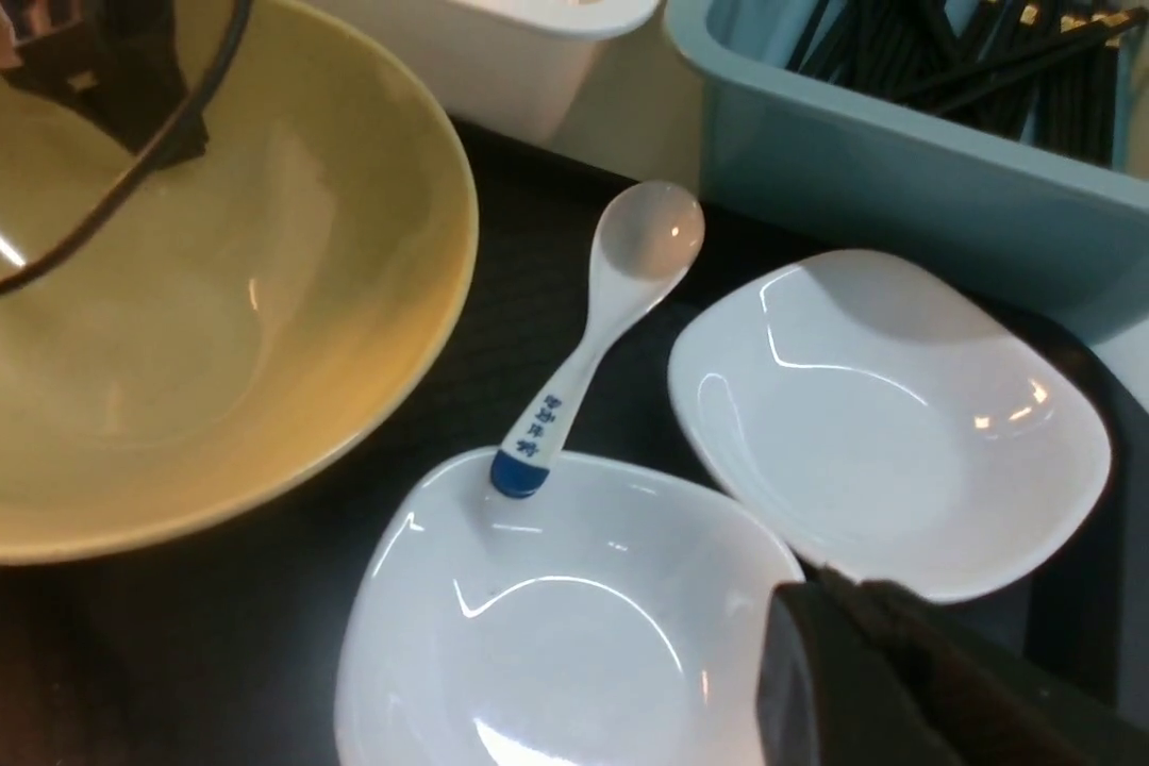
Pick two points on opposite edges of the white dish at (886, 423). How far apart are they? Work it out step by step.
True span: about 12.9 cm
Edges: (735, 292), (1042, 562)
Apparent span = sqrt((1042 - 735)^2 + (562 - 292)^2) = 409 px
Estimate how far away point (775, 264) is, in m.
0.388
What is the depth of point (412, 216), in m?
0.308
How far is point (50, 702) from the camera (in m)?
0.279
